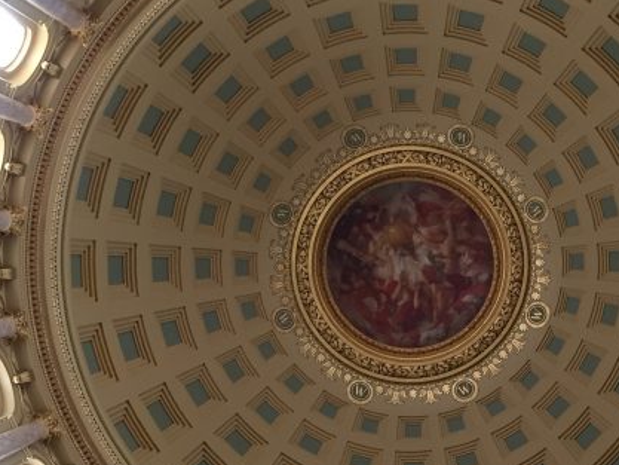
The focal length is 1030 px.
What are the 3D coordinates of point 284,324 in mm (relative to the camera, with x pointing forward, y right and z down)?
(33714, -795, 3018)

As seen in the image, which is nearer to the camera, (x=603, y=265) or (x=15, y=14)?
(x=15, y=14)

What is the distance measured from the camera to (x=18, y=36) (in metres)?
25.4

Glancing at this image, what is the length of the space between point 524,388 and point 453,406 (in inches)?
94.3

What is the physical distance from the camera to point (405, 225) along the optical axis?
110 ft

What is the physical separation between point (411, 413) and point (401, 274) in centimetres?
457

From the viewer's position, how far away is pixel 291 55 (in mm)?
31754

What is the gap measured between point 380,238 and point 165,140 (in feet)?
24.4

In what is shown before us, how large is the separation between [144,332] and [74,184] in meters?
5.29

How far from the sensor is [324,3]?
30436 mm

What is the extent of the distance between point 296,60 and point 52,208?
8.60 meters

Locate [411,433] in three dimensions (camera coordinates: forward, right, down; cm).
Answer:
(3322, 335, 656)

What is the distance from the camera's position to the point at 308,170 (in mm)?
33673

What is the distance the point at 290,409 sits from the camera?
110 feet

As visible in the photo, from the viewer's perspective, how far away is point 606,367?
31669 millimetres

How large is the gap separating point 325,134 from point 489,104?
5262 millimetres

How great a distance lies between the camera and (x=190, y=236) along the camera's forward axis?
32731 millimetres

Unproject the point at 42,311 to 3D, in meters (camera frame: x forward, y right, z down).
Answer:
(28.49, -7.11, 2.17)

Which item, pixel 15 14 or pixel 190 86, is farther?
pixel 190 86

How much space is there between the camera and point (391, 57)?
32395mm
